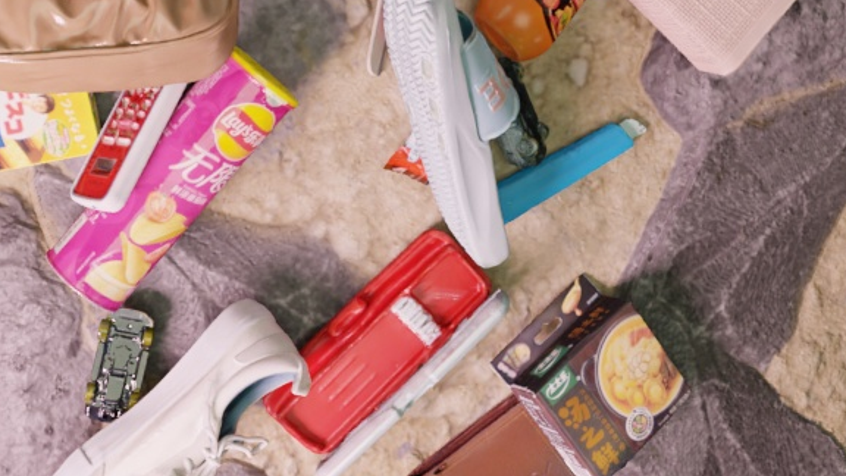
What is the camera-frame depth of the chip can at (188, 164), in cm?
100.9
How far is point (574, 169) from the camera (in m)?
1.074
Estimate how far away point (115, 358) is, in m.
1.021
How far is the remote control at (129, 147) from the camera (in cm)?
98.9
